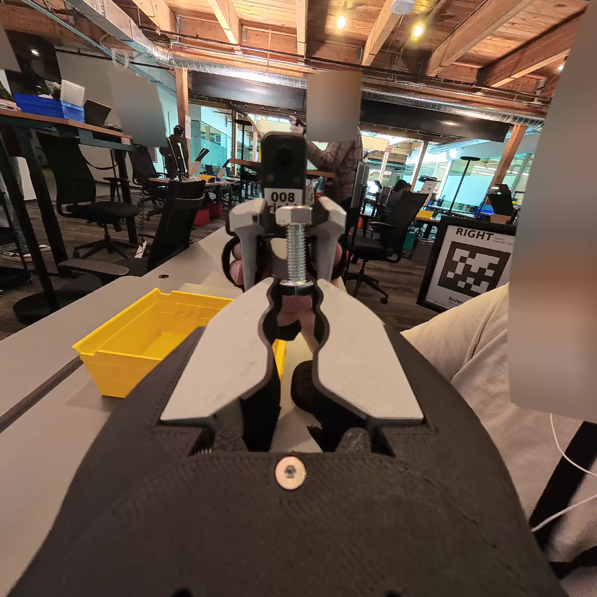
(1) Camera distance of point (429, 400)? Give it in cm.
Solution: It's about 6.8 cm away.
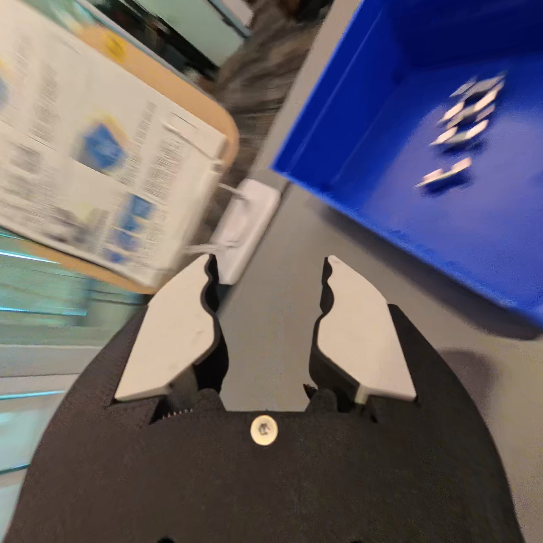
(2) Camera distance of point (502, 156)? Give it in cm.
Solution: It's about 20.5 cm away.
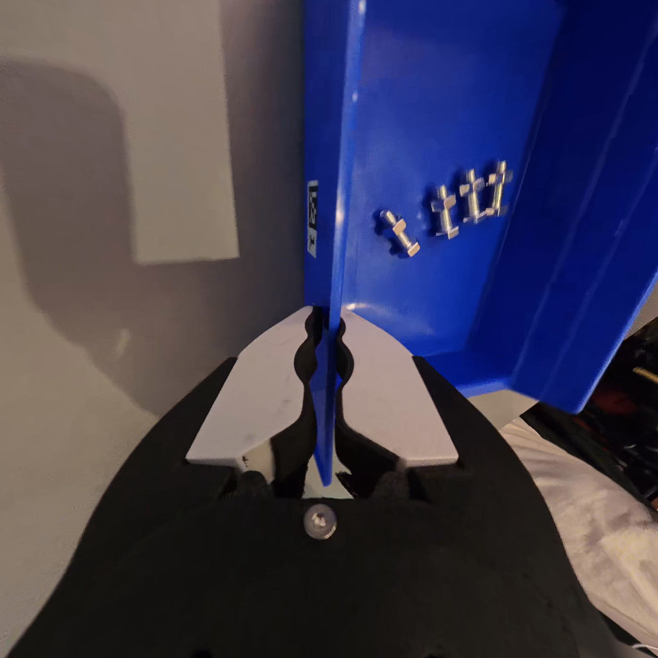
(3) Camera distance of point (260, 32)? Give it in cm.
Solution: It's about 14.0 cm away.
